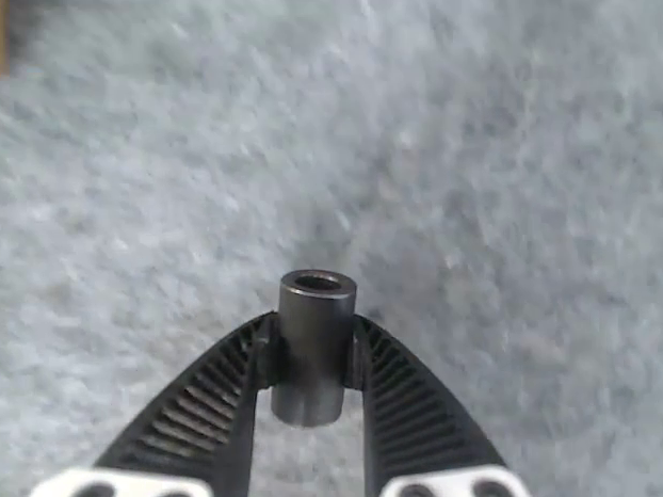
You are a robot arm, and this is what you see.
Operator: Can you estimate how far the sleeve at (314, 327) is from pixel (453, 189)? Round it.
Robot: Around 5 centimetres.
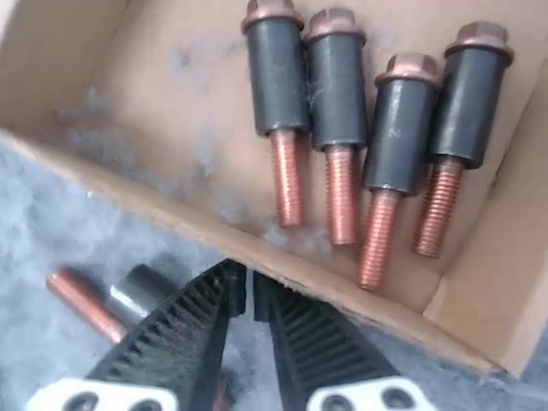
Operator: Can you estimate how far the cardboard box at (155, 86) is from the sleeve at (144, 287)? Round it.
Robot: Around 7 centimetres.
